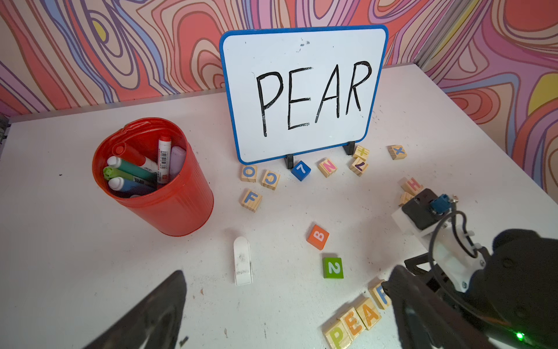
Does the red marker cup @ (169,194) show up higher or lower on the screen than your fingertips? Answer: higher
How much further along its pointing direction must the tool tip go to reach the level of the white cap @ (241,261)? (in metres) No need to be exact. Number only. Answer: 0.14
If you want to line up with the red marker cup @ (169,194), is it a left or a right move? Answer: left
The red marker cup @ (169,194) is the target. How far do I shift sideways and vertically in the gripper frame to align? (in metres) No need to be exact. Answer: left 0.12, then down 0.03
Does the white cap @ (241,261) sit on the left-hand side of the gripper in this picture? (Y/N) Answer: Y
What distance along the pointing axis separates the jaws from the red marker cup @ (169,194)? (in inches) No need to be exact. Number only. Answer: 5
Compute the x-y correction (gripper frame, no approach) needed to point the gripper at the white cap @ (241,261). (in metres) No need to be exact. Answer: left 0.06, then down 0.15
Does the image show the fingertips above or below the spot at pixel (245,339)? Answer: above
